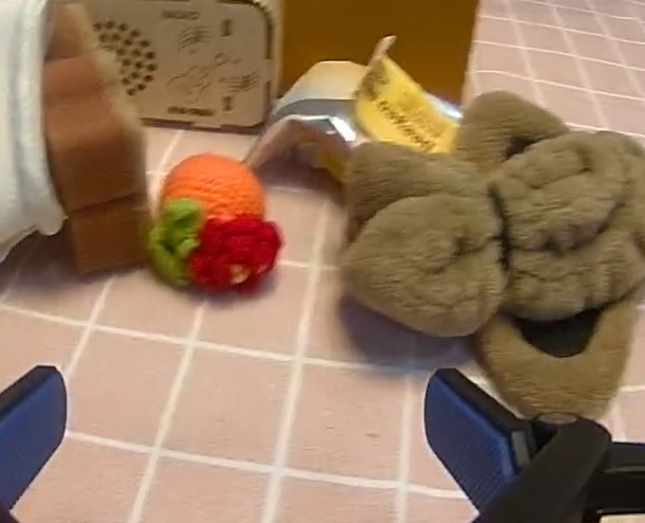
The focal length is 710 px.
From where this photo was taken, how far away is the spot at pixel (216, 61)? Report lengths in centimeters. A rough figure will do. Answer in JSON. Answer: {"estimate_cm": 32}
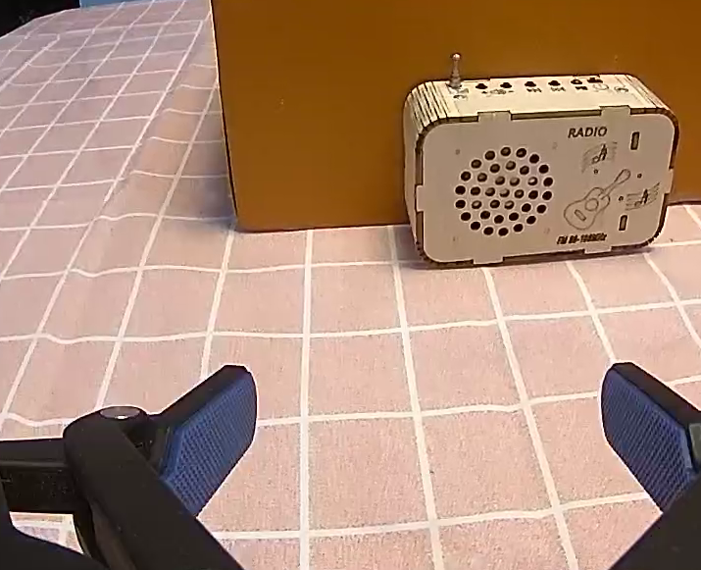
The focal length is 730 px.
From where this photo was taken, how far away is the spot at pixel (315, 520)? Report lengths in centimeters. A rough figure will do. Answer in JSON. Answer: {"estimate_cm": 22}
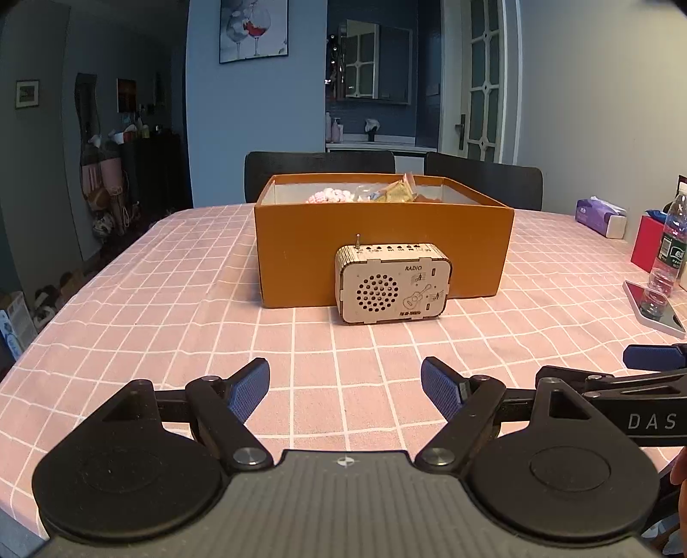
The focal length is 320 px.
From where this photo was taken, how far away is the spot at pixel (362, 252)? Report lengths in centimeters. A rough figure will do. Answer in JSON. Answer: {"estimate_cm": 31}
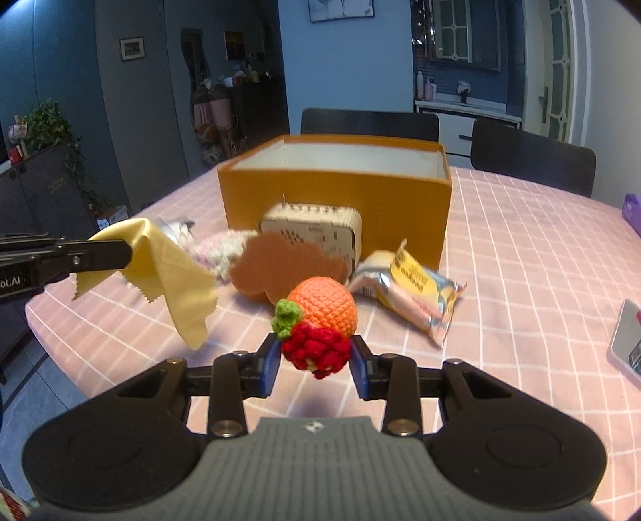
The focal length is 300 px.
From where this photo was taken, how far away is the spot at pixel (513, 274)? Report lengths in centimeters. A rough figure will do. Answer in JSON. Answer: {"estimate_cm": 33}
